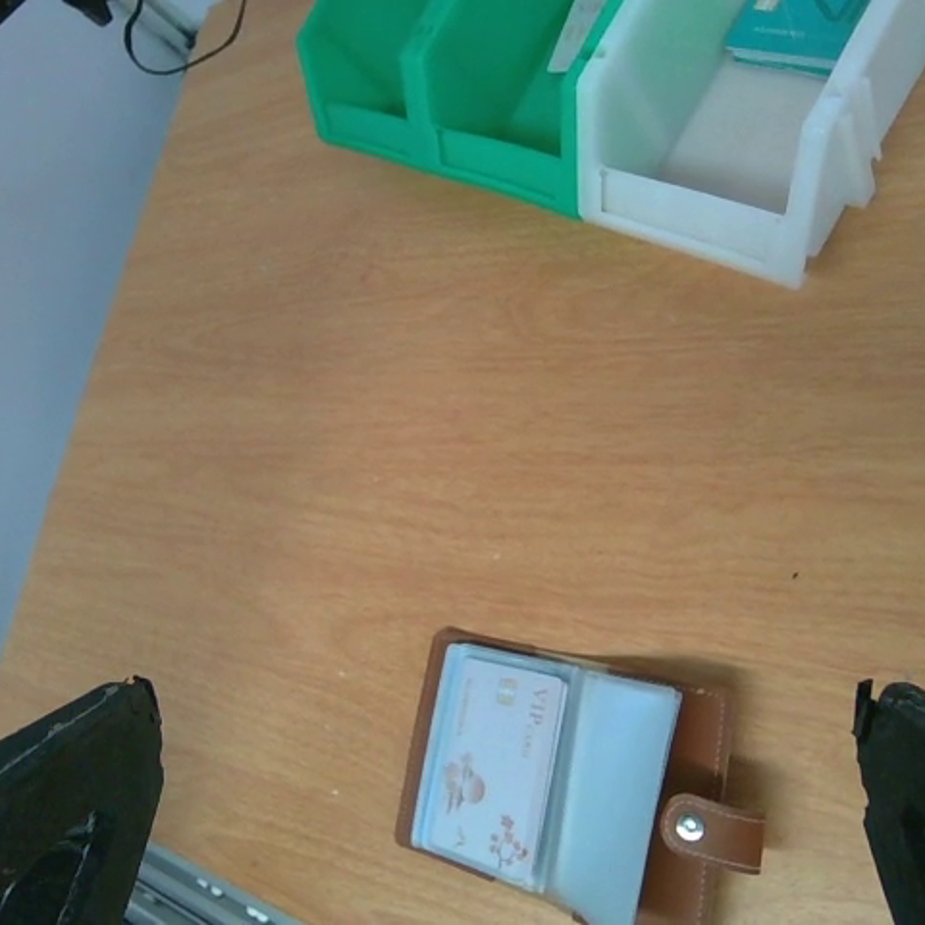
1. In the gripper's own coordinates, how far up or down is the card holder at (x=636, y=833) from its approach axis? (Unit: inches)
down 7.0 in
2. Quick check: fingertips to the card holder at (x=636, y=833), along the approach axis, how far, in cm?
approx. 12.1 cm
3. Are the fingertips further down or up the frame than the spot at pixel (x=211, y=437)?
down
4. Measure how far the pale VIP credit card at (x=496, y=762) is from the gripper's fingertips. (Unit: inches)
approx. 10.6 in
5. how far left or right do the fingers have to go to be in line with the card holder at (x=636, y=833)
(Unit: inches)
right 1.9 in
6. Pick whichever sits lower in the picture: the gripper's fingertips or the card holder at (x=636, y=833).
the card holder at (x=636, y=833)
